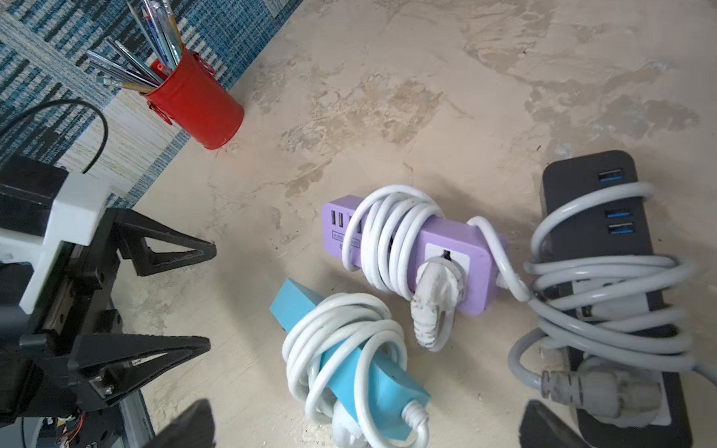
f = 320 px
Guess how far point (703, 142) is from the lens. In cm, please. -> Approximately 23.2 centimetres.
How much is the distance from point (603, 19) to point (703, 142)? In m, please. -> Approximately 0.159 metres.
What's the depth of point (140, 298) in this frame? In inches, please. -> Approximately 18.4 inches.
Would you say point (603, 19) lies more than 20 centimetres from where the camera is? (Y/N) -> Y.
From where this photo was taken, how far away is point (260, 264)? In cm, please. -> Approximately 38.7 centimetres.
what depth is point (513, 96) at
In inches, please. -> Approximately 12.9 inches.
